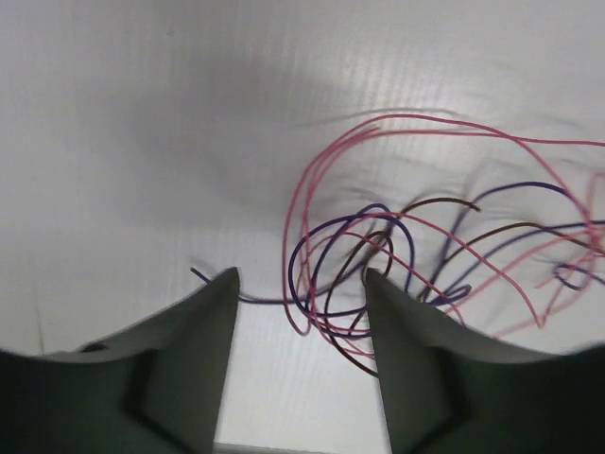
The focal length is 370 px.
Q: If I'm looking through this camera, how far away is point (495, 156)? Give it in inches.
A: 6.6in.
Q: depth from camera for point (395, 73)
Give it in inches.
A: 5.9in.
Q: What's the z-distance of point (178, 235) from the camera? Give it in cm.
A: 18.1cm.
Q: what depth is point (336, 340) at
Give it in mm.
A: 212mm.
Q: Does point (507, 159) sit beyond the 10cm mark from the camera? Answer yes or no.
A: Yes.
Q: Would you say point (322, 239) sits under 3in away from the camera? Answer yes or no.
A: No.
